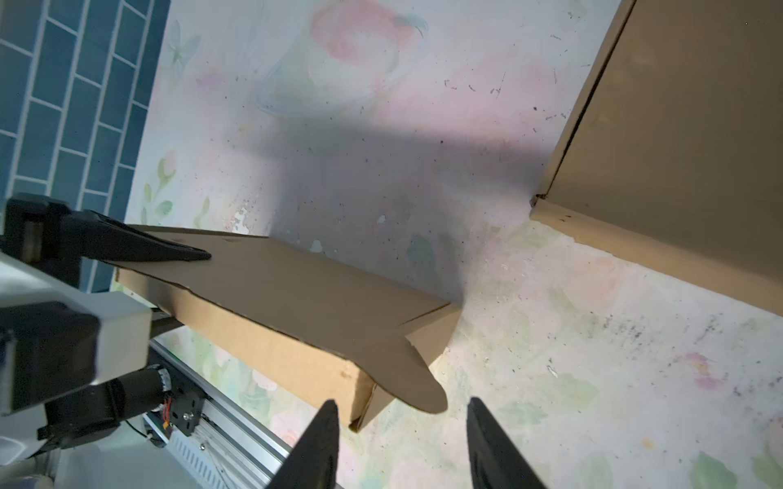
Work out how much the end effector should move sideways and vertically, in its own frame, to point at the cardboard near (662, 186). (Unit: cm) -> right by 18.5 cm / up by 4.2 cm
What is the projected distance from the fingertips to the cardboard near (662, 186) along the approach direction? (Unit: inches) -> 5.1 in
